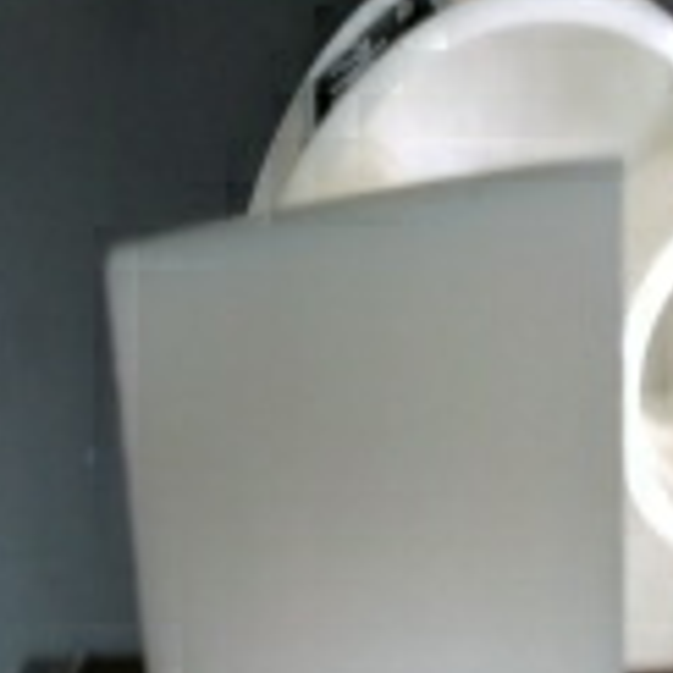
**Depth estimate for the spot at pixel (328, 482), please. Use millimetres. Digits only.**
78

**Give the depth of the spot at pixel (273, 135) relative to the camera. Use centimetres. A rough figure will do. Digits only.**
16

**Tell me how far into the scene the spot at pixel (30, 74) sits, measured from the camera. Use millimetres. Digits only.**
154

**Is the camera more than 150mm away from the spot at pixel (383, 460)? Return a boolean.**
false

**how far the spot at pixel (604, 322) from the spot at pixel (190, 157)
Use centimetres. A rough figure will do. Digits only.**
10

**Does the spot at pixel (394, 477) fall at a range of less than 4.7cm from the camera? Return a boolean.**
false

